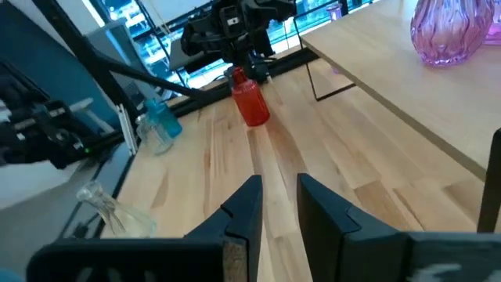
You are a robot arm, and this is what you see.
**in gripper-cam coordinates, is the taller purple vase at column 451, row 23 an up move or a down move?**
Up.

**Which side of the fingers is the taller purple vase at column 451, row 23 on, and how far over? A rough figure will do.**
6 in to the right.

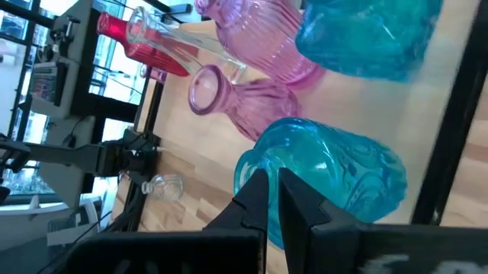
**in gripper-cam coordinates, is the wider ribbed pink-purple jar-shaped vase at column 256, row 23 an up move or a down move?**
Up.

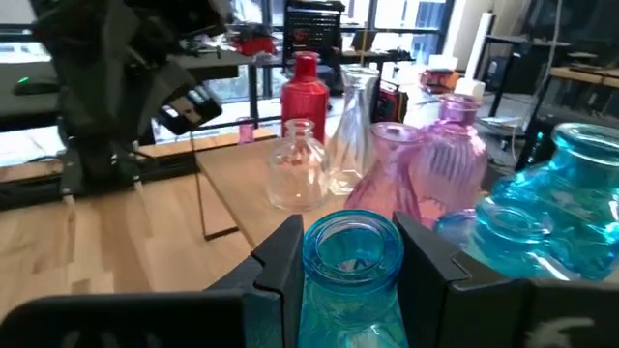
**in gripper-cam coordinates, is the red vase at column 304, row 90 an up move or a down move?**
Up.

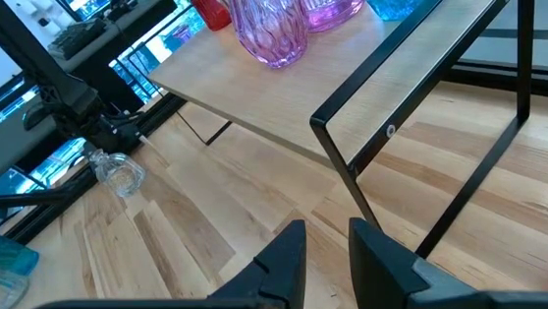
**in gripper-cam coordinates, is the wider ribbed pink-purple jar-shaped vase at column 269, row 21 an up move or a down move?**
Up.

